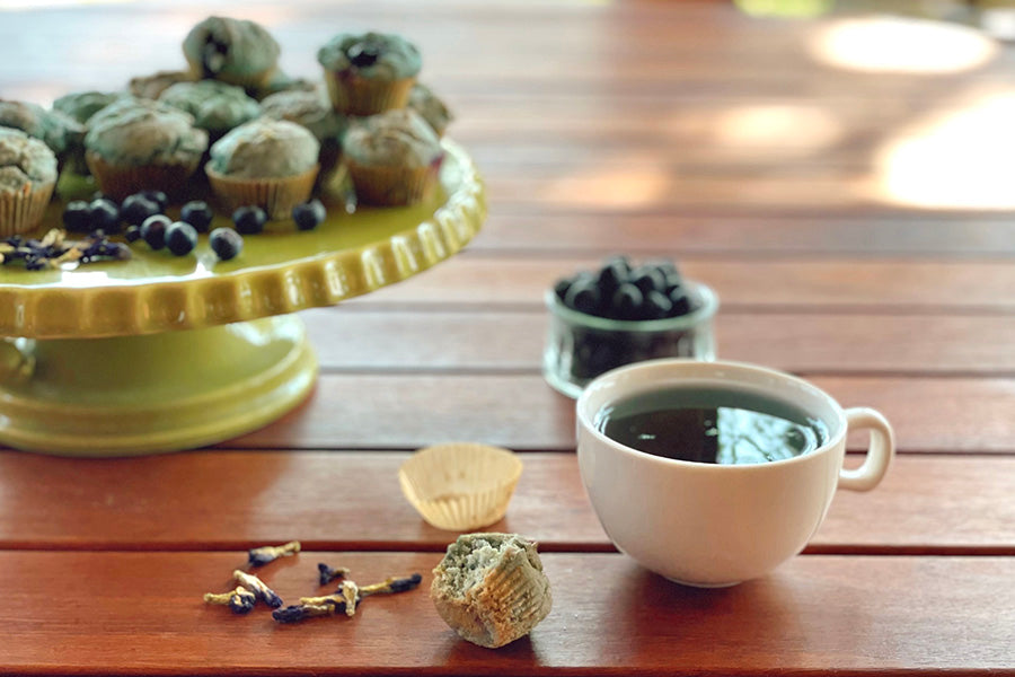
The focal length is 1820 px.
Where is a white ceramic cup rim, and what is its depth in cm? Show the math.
Location: (713, 367)
Edge pixels: (580, 396), (844, 414)
Apparent size = sqrt((844 - 580)^2 + (414 - 396)^2) = 265 px
Actual size: about 9.8 cm
Depth = focal length * actual size / apparent size = 1820 * 9.8 / 265 = 67.3 cm
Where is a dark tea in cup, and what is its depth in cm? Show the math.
Location: (712, 424)
Edge pixels: (597, 418), (827, 433)
Apparent size = sqrt((827 - 597)^2 + (433 - 418)^2) = 230 px
Actual size: about 8.4 cm
Depth = focal length * actual size / apparent size = 1820 * 8.4 / 230 = 66.5 cm
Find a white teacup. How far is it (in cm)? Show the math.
Location: (713, 494)
Edge pixels: (584, 483), (886, 469)
Apparent size = sqrt((886 - 584)^2 + (483 - 469)^2) = 302 px
Actual size: about 10.6 cm
Depth = focal length * actual size / apparent size = 1820 * 10.6 / 302 = 63.9 cm
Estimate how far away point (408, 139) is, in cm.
79.5
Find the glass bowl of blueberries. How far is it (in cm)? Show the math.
Location: (624, 319)
Edge pixels: (547, 340), (716, 297)
Apparent size = sqrt((716 - 547)^2 + (340 - 297)^2) = 174 px
Actual size: about 7.9 cm
Depth = focal length * actual size / apparent size = 1820 * 7.9 / 174 = 82.6 cm
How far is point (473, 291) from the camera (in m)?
0.960
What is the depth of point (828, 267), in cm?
100.0
